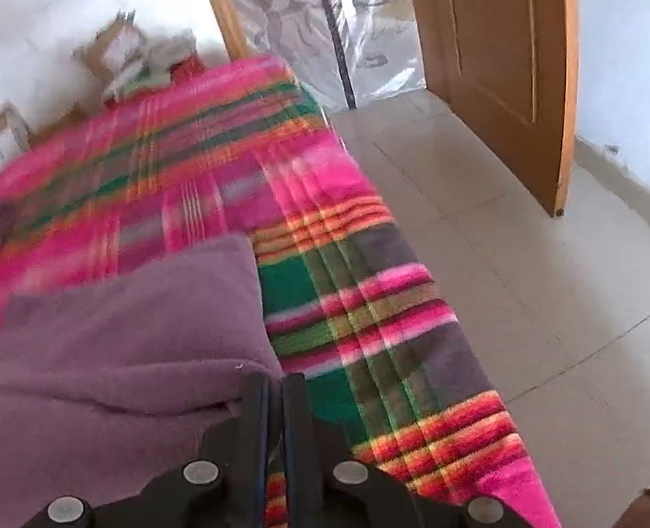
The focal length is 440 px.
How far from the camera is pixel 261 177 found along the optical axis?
30.0 cm

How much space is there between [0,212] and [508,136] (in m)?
1.421

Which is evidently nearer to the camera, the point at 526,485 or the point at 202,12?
the point at 526,485

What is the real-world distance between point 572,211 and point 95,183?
130.1cm

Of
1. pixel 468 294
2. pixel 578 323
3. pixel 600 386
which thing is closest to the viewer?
pixel 600 386

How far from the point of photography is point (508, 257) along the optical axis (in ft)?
3.761

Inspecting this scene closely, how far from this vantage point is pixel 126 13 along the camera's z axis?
3.800ft

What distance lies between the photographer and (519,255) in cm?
114.5

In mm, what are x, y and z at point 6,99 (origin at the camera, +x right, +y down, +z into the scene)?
(-1115, -604, 1168)

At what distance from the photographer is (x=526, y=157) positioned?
1.264 metres

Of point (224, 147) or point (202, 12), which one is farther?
point (202, 12)

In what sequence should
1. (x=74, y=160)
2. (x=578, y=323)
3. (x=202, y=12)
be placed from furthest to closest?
(x=202, y=12) → (x=578, y=323) → (x=74, y=160)

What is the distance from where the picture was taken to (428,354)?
17.8 centimetres

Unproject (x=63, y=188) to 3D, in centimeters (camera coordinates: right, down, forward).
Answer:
(-27.1, -8.1, 39.2)

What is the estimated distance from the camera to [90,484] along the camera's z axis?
0.459 ft

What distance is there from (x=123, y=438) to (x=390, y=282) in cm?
14.0

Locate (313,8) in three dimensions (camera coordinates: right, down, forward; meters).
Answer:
(-0.022, -1.074, 1.612)

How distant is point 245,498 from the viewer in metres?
0.070

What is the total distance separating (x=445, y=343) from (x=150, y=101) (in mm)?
508

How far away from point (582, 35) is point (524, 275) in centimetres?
80.0

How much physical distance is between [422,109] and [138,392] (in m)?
1.901

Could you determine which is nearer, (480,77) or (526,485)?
(526,485)

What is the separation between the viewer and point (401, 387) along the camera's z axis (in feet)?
0.558
